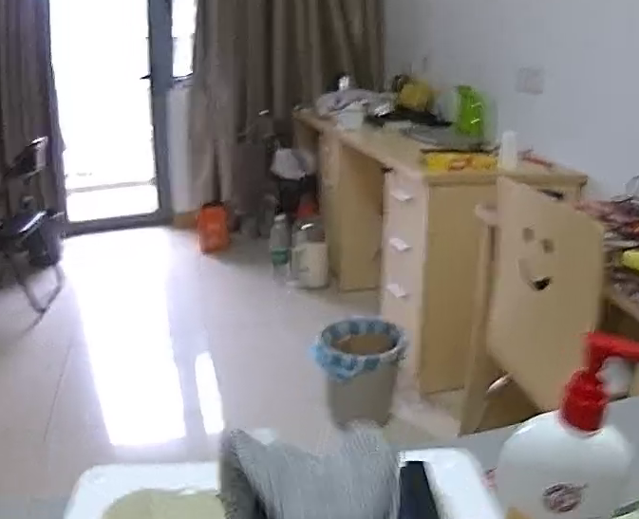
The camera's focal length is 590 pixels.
Input: I need the actual distance from the white foam box at x=110, y=505 to the red pump at x=565, y=476, not the on-screen one. A rough figure will do. Don't use digits.
Output: twenty-four centimetres
Input: In this picture, how far from the camera is the red pump at x=565, y=476? A rough figure will do. Don't use digits.
Output: twenty-nine centimetres
Input: Identify the one closer to the camera: the point at x=621, y=181 or the white foam box at x=110, y=505.
Output: the white foam box at x=110, y=505
Input: Distance of the point at x=272, y=344 from the lens? A rough figure will do. Don't use digits.
Output: two hundred twenty centimetres
Input: So how far away from us is the point at x=359, y=231 in this picture? A rough figure will do. Don't use digits.
Output: two hundred fifty-two centimetres
Input: i need the depth for the point at x=535, y=303
A rough figure will do. Don't use digits.
Output: one hundred six centimetres
